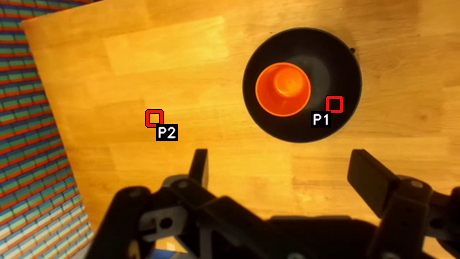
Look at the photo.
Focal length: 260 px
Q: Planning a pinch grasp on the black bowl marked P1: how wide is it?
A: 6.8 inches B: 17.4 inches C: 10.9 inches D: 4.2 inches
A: A: 6.8 inches
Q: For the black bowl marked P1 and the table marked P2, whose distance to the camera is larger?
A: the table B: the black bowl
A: A: the table
